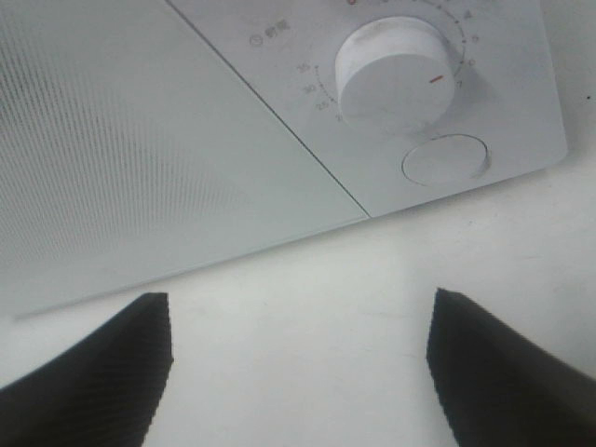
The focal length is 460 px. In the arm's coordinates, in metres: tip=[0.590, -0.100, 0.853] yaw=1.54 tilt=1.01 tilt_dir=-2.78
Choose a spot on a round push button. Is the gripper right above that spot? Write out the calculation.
Round push button: at (444, 157)
Where the gripper would land: (426, 390)
Offset right in the picture ≈ 0.034 m
Offset up in the picture ≈ 0.084 m
Picture right, in the arm's axes = (cos(yaw), sin(yaw)) = (cos(1.54), sin(1.54)) = (0.031, 1.000)
Picture up, in the arm's axes = (-sin(yaw), cos(yaw)) = (-1.000, 0.031)
Move = offset right × picture right + offset up × picture up = 0.034 × (0.031, 1.000) + 0.084 × (-1.000, 0.031) = (-0.083, 0.037) m
Goal = tip + move = (0.590, -0.100) + (-0.083, 0.037) = (0.507, -0.063) m
Length of the move = √((-0.083)² + 0.037²) = 0.091 m
Lined up (within 0.02 m)? 0.091 ≥ 0.02, so no
